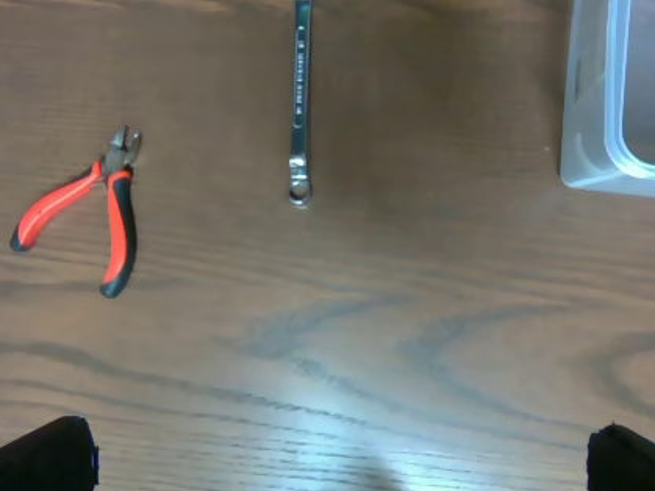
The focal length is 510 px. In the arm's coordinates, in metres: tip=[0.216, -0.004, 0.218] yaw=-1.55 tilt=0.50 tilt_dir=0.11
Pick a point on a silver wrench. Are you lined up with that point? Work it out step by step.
Silver wrench: pixel (299, 193)
Where the gripper would land: (359, 338)
Error right in the picture ≈ -0.039 m
Error up in the picture ≈ 0.092 m
Picture right, in the arm's axes = (cos(yaw), sin(yaw)) = (cos(-1.55), sin(-1.55)) = (0.021, -1.000)
Picture up, in the arm's axes = (-sin(yaw), cos(yaw)) = (1.000, 0.021)
Move = error right * picture right + error up * picture up = -0.039 * (0.021, -1.000) + 0.092 * (1.000, 0.021) = (0.091, 0.041) m
Goal = tip + move = (0.216, -0.004) + (0.091, 0.041) = (0.307, 0.037) m
Length of the move = sqrt(0.091^2 + 0.041^2) = 0.100 m
Lined up (within 0.02 m)? 0.100 >= 0.02, so no
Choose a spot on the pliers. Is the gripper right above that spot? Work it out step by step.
Pliers: pixel (111, 169)
Where the gripper would land: (359, 338)
Error right in the picture ≈ -0.164 m
Error up in the picture ≈ 0.108 m
Picture right, in the arm's axes = (cos(yaw), sin(yaw)) = (cos(-1.55), sin(-1.55)) = (0.021, -1.000)
Picture up, in the arm's axes = (-sin(yaw), cos(yaw)) = (1.000, 0.021)
Move = error right * picture right + error up * picture up = -0.164 * (0.021, -1.000) + 0.108 * (1.000, 0.021) = (0.105, 0.166) m
Goal = tip + move = (0.216, -0.004) + (0.105, 0.166) = (0.321, 0.162) m
Length of the move = sqrt(0.105^2 + 0.166^2) = 0.196 m
Lined up (within 0.02 m)? 0.196 >= 0.02, so no
